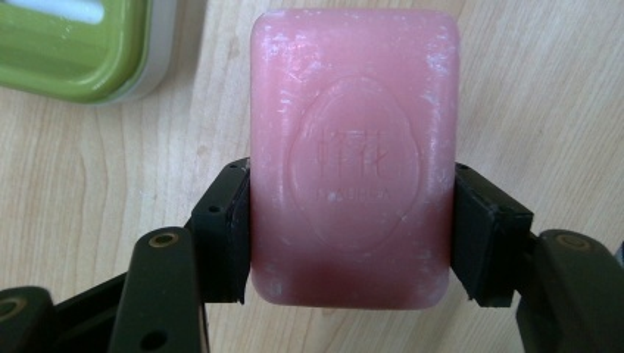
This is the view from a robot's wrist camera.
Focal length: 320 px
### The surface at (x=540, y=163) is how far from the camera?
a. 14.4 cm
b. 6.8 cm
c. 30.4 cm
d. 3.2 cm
a.

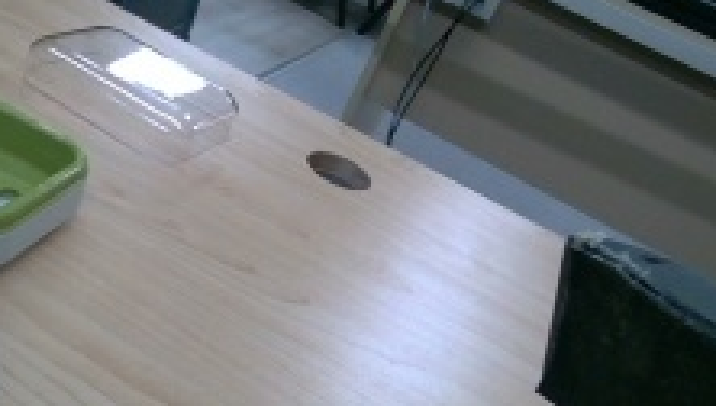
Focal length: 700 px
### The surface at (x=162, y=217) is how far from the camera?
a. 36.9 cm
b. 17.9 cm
a.

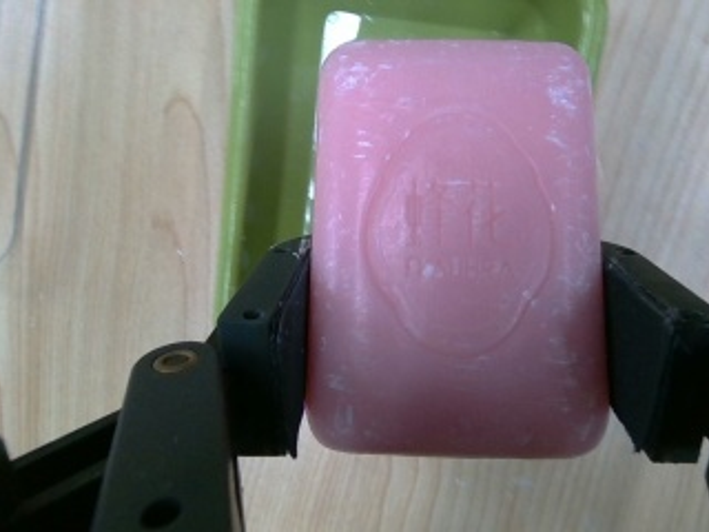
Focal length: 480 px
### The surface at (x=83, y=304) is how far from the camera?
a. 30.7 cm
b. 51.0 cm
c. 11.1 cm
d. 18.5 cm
d.

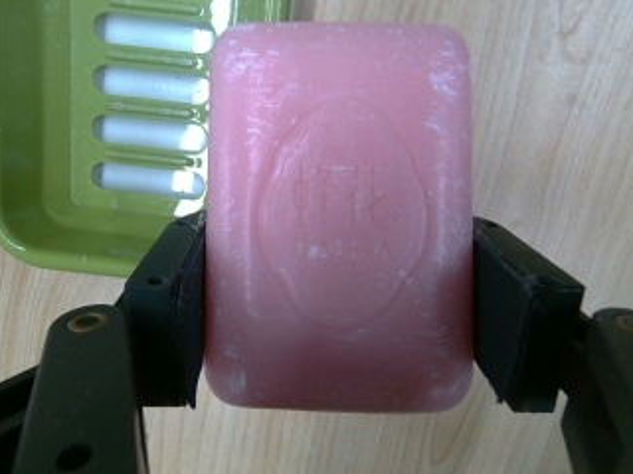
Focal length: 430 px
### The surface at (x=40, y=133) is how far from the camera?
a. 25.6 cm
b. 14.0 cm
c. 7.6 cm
b.

